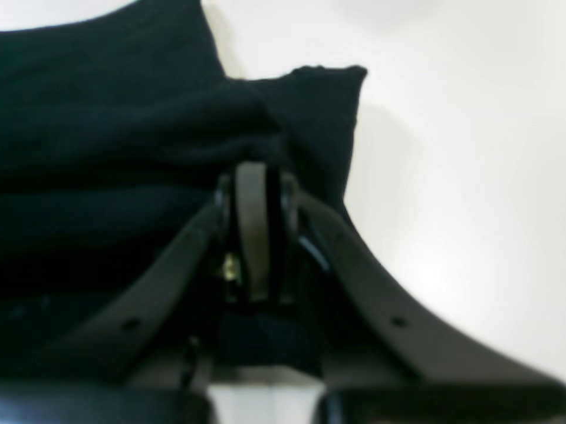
Is the point at (x=368, y=60) farther from the camera than the point at (x=49, y=211)?
Answer:
Yes
Compare the point at (x=402, y=297) with the point at (x=12, y=100): which one is closer to the camera?
Answer:
The point at (x=402, y=297)
Find the distance between the point at (x=50, y=248) and the camera. A rough figure will do.
Answer:
~139 millimeters
How far is the point at (x=12, y=100) away from the point at (x=368, y=60)? A rough figure will do.
Answer:
~189 millimeters
From the camera, how far is the point at (x=57, y=241)? A rough figure will do.
Answer:
~138 millimeters
I want to know how far the point at (x=49, y=294) is from the camera. A rough figure will do.
Answer:
~143 millimeters
